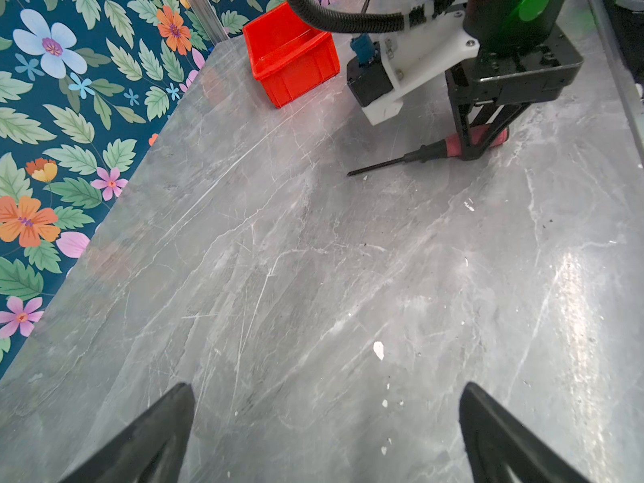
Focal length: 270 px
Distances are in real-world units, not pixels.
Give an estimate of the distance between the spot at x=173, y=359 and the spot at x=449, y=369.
About 27.3 cm
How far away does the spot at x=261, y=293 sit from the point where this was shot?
About 29.2 cm
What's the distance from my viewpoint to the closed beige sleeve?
No closed beige sleeve in view, so I can't say.
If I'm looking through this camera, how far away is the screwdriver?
About 27.8 cm
